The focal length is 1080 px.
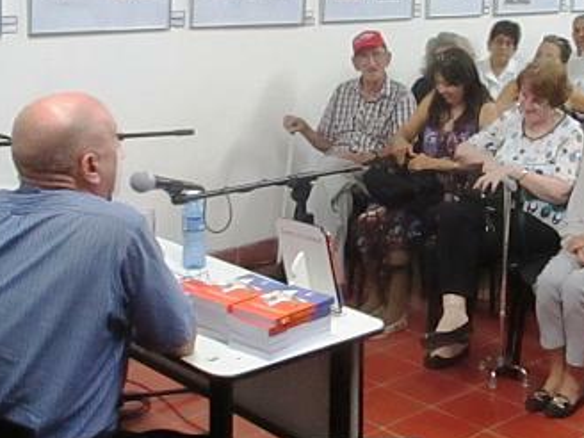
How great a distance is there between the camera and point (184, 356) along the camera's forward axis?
2379mm

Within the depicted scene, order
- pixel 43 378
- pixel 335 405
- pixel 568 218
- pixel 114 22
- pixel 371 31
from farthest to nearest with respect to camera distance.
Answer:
pixel 371 31, pixel 114 22, pixel 568 218, pixel 335 405, pixel 43 378

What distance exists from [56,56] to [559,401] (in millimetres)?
2504

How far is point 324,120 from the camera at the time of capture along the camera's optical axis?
534cm

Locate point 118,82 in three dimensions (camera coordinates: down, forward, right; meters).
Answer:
(-0.61, 4.86, -0.77)

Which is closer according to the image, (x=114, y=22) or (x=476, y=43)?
(x=114, y=22)

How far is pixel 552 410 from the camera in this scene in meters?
3.81

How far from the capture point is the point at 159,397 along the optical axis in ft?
13.0

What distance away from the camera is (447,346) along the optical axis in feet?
14.1

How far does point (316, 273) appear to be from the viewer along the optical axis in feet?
9.03

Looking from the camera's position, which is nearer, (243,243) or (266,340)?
(266,340)

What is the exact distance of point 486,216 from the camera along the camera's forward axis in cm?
437

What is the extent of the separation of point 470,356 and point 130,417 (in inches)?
56.2

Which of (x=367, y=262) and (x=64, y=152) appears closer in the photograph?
(x=64, y=152)

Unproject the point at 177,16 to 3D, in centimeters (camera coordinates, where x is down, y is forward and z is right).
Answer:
(-93, 500, -52)

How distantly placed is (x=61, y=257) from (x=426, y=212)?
2.86 meters

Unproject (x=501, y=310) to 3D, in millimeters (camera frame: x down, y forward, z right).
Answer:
(375, 4387, 856)

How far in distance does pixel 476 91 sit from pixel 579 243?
118 cm

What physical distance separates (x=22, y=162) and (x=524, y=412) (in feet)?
7.55

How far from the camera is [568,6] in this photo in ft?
22.6

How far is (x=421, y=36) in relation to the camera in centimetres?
603

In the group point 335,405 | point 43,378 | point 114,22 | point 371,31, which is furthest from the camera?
point 371,31

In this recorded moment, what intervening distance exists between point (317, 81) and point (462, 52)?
40.7 inches
